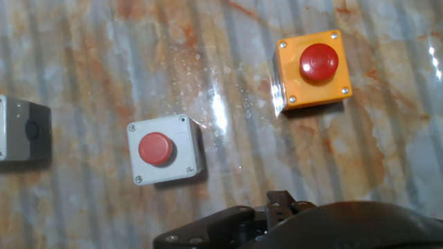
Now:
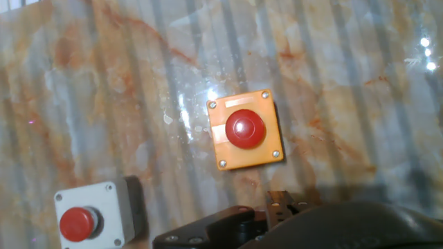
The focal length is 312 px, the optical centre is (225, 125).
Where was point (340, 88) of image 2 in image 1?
[395, 42]
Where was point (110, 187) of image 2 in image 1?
[183, 119]
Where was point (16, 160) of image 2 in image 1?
[75, 105]
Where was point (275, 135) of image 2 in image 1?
[345, 72]
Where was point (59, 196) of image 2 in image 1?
[132, 127]
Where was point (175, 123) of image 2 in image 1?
[234, 72]
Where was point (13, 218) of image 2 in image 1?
[69, 162]
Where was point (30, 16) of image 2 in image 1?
out of view
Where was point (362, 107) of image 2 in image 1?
[415, 59]
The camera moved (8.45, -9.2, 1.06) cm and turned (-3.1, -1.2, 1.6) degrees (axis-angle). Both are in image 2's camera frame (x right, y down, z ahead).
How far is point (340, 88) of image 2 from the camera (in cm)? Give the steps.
Match in image 1: (395, 42)
Lens distortion: small
Without the rotation = (395, 42) rotated by (3.1, 1.2, -1.6) degrees = (404, 18)
Parallax in y = 18 − 88 = -70 px
Pixels from centre = 18 − 125 = -107 px
Depth = (focal length × move down − pixels from centre × move ahead) / parallax = (312 × (-9.2) − (-107) × 1.06) / (-70) = (-2870.4 − (-113.42)) / (-70) = -2756.98 / (-70) = 39.4 cm
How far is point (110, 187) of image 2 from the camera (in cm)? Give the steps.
Match in image 1: (183, 119)
Lens distortion: small
Without the rotation = (183, 119) rotated by (3.1, 1.2, -1.6) degrees = (189, 103)
Parallax in y = 103 − 187 = -84 px
Pixels from centre = 103 − 125 = -22 px
Depth = (focal length × move down − pixels from centre × move ahead) / parallax = (312 × (-9.2) − (-22) × 1.06) / (-84) = (-2870.4 − (-23.32)) / (-84) = -2847.08 / (-84) = 33.9 cm
